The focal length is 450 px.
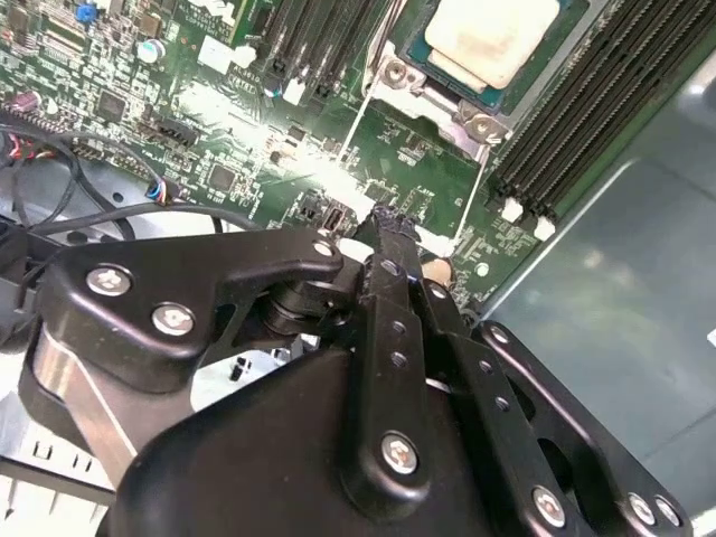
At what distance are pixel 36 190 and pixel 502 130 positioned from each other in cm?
24.0

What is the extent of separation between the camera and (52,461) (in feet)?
0.71

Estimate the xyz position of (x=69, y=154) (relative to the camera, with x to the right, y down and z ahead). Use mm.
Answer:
(-135, -53, 207)

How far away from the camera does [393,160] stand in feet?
0.71

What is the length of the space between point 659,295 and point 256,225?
0.18 m

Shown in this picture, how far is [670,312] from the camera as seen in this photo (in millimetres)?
156

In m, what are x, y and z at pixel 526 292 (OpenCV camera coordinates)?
(0.090, 0.014, 0.235)

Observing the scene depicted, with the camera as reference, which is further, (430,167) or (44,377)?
(430,167)

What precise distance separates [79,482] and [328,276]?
20.4 cm

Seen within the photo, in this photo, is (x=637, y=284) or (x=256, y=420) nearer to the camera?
(x=256, y=420)

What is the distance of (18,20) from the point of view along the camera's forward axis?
0.19m

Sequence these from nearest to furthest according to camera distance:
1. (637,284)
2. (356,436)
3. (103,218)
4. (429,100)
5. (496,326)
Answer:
1. (356,436)
2. (496,326)
3. (637,284)
4. (429,100)
5. (103,218)

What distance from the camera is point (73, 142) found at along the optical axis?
214 millimetres

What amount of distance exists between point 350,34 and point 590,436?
17.1cm

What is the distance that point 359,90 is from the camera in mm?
199

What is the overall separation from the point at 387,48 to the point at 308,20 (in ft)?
0.11

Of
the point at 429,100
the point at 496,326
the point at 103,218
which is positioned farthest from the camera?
the point at 103,218

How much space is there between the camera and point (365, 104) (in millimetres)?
187

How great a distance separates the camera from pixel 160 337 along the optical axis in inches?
2.58

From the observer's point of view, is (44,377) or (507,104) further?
(507,104)

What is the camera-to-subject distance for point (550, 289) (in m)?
0.22

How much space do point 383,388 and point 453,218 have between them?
0.17 m

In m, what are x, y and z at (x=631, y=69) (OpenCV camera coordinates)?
(0.119, -0.085, 0.189)
